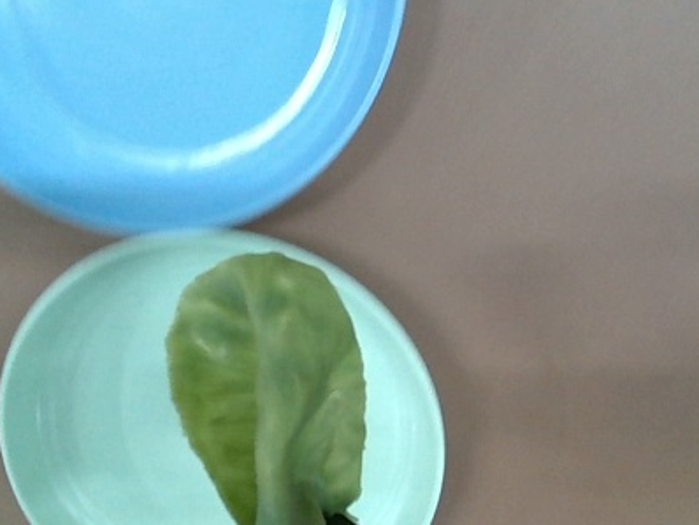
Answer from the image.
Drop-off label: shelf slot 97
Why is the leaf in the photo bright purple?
The leaf isn't purple; it is green.
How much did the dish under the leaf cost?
I can't tell what the dish cost from a photo.
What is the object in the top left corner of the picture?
A blue plate
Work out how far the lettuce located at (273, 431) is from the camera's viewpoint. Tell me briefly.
Somewhere near 12.9 cm.
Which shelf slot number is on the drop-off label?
The drop-off label says shelf slot 97.
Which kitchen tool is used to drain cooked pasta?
A colander
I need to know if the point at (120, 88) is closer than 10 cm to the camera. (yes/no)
No.
